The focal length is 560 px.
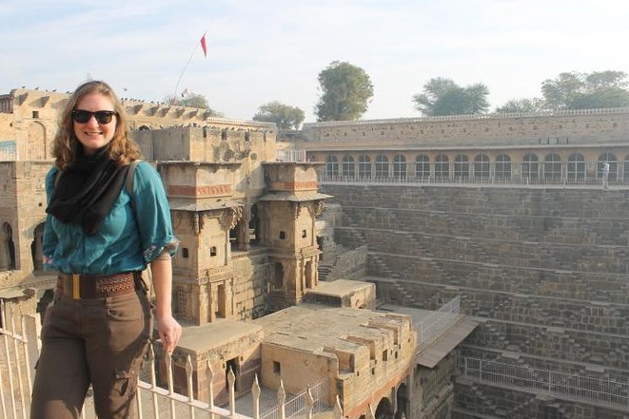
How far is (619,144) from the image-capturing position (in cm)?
2472

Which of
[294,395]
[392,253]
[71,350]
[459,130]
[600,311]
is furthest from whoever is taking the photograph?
[459,130]

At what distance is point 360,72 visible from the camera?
46.8 meters

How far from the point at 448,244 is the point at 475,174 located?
8163 mm

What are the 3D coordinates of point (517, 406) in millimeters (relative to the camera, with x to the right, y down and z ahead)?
(6172, 5997, 17104)

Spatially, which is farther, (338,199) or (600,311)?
(338,199)

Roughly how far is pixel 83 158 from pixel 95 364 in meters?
1.10

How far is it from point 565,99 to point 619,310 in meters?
34.5

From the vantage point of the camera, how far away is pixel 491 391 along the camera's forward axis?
17.6m

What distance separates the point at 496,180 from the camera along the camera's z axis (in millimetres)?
27921

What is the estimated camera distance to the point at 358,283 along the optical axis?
1887 cm

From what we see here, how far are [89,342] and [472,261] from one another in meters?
19.8

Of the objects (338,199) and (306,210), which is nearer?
(306,210)

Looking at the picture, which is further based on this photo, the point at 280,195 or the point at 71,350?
the point at 280,195

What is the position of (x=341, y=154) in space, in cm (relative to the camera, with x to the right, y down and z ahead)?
(153, -316, 3218)

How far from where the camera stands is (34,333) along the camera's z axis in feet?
15.0

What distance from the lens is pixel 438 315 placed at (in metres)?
18.9

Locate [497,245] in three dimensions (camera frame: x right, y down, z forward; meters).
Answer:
(6.94, 1.37, 21.33)

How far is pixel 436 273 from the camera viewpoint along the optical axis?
70.9ft

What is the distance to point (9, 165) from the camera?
1468 cm

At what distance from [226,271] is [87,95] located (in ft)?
42.6

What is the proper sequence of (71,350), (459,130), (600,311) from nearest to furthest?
(71,350) < (600,311) < (459,130)

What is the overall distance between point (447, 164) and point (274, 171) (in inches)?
542
